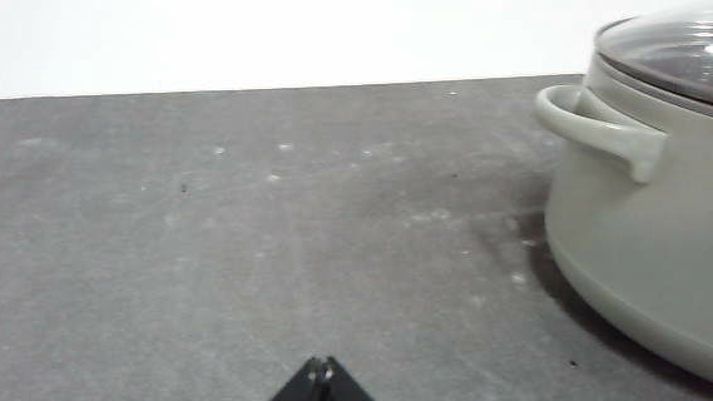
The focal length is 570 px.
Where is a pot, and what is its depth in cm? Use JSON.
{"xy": [638, 236], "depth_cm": 26.7}
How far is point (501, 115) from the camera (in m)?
0.631
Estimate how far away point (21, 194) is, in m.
0.463
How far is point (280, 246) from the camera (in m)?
0.399
